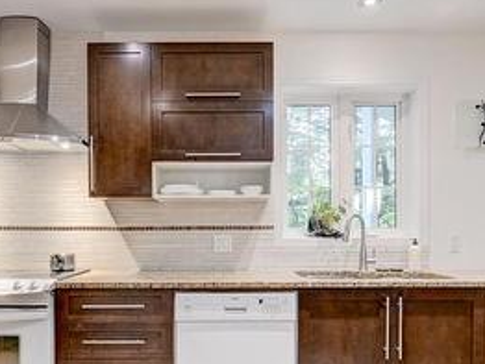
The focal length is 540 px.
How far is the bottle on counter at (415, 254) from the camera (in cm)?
340.1
